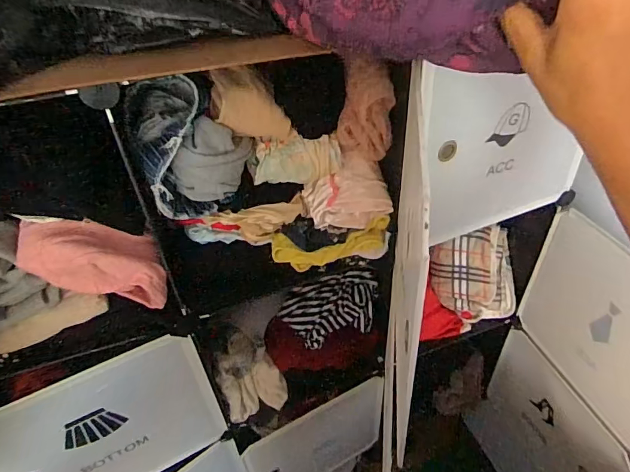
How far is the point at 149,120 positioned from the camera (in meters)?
0.50

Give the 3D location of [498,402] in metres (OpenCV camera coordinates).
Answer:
(0.505, 0.458, 1.145)

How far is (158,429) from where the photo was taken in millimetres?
735

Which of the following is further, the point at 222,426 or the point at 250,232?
the point at 222,426

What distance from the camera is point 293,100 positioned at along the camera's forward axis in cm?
55.2

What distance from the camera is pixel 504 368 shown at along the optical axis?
110.5 centimetres

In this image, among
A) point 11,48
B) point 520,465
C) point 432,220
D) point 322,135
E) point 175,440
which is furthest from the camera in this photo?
point 520,465

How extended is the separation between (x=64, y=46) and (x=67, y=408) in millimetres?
495

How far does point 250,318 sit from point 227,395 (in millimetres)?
169

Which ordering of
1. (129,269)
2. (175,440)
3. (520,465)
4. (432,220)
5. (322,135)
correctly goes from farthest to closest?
(520,465) > (175,440) > (432,220) > (322,135) > (129,269)

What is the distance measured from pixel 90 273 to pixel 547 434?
108.7cm

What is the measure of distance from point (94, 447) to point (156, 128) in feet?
1.72

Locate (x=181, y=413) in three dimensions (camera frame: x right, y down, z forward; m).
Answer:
(-0.238, 0.316, 0.743)

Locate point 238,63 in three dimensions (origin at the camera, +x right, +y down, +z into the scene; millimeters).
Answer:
(-92, -209, 503)

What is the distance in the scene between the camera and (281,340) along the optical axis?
0.86 m

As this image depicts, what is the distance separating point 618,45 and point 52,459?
0.84 metres

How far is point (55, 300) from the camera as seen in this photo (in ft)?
1.77

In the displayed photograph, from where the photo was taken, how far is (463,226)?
67.9cm

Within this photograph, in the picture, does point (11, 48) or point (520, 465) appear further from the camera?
point (520, 465)

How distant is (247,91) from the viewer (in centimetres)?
52.6

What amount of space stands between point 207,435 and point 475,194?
667mm

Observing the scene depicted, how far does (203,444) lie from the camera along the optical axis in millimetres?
819

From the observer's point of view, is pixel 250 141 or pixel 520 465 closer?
pixel 250 141
